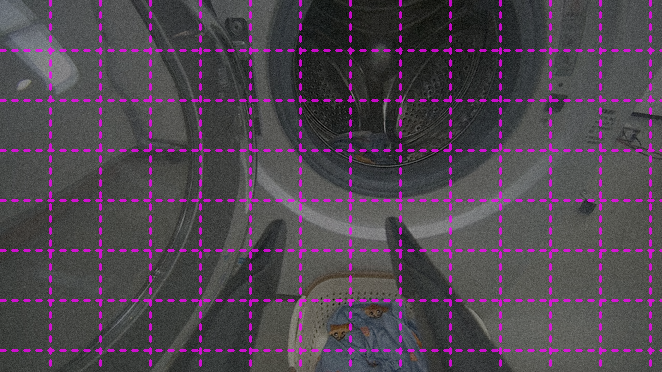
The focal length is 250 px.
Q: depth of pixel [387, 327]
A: 436mm
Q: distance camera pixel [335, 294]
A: 449mm
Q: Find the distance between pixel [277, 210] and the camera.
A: 391mm
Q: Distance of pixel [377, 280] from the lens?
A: 443mm
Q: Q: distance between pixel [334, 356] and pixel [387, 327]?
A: 101mm
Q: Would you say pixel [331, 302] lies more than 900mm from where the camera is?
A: no
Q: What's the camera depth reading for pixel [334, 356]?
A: 422mm
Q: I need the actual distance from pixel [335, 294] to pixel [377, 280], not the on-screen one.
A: 78mm
